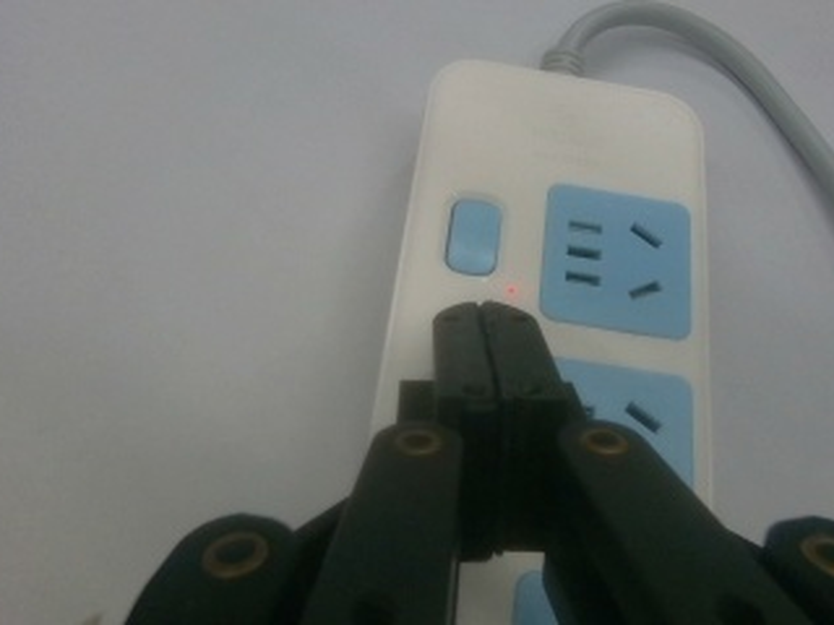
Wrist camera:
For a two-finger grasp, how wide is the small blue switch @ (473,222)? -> About 1.2 centimeters.
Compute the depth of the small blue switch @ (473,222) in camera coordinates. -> About 13.1 centimeters.
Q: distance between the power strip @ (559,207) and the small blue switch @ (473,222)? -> About 2.1 centimeters.
